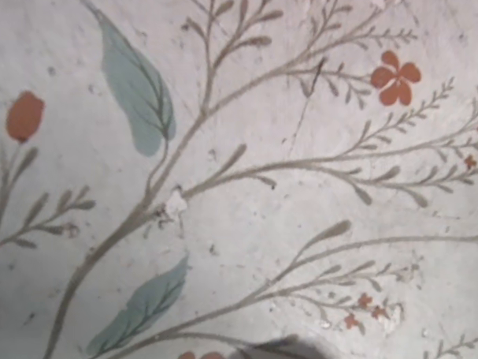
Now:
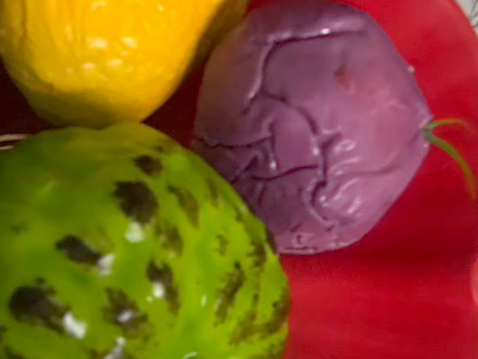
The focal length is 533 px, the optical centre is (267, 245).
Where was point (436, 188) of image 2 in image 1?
out of view
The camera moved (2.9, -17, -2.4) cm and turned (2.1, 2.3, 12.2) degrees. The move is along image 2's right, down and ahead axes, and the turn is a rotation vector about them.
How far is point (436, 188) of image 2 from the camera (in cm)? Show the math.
Same point in image 1: out of view, so can't triangulate
Depth ≈ 15.5 cm
